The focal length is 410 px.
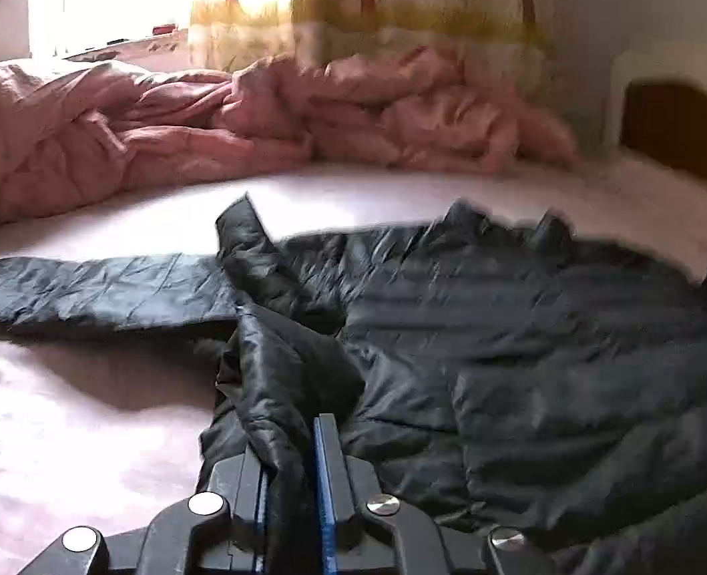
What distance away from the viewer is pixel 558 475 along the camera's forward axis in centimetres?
15.1

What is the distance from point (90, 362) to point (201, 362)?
80mm

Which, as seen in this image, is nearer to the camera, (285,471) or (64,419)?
(285,471)

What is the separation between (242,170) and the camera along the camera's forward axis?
25.39 inches

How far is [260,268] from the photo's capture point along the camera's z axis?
0.28 meters

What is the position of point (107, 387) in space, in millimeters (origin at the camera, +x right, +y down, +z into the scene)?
(-150, 60, 214)

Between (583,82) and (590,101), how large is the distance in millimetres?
80

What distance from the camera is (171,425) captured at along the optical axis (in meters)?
0.20

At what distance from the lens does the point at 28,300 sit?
268 mm

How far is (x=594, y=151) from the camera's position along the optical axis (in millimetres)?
1345

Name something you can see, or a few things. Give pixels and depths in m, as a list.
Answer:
- black puffer jacket (557, 341): 0.274 m
- pink bed sheet (23, 441): 0.160 m

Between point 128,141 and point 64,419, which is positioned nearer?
point 64,419

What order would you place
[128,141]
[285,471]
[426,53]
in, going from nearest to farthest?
[285,471] → [128,141] → [426,53]

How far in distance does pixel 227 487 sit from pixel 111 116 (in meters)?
0.70

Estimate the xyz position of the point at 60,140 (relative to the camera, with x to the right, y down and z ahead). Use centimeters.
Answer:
(-43.6, -24.0, 48.3)

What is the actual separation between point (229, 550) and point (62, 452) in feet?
0.55

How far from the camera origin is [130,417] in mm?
195

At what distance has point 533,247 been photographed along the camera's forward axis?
423mm
